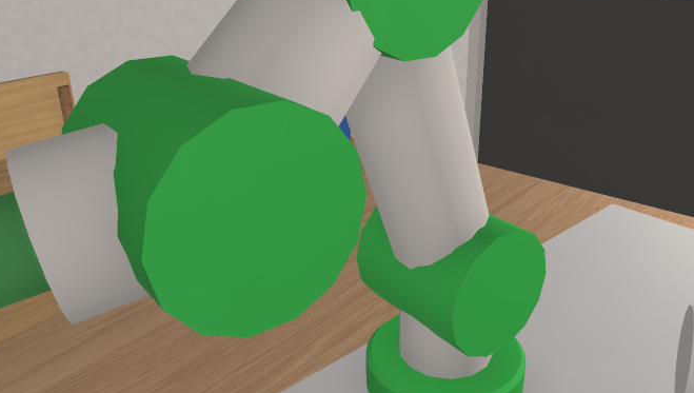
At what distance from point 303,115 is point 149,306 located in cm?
46.9

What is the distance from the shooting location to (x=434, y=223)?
0.425m

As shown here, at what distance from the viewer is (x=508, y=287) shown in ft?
1.503

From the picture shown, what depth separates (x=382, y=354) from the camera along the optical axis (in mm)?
522

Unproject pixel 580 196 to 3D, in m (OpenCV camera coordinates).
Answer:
(0.322, 0.000, 0.885)

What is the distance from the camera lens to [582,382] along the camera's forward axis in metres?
0.535

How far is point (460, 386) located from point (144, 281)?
307 mm

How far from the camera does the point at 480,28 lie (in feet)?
7.973

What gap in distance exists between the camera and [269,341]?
601mm

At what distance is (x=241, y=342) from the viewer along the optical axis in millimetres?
601

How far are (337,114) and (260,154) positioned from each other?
0.073 metres

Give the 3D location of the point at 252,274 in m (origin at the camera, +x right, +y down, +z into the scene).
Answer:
(-0.037, 0.031, 0.261)

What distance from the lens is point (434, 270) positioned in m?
0.443

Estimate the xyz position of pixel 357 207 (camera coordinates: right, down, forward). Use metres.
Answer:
(0.005, 0.005, 0.282)

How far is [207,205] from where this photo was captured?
0.239m
